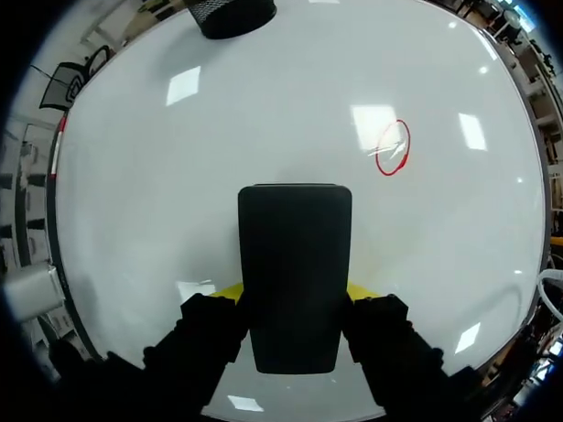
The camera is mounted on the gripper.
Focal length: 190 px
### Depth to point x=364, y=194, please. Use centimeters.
Looks like 11.5 centimeters.

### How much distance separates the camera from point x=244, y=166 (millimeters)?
Its depth is about 123 millimeters.

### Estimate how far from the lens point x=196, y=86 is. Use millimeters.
126 millimeters.

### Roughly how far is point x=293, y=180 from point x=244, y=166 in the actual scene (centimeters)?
Estimated: 3.4 centimeters.

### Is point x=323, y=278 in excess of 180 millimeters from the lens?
no

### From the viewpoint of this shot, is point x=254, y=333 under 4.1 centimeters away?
no

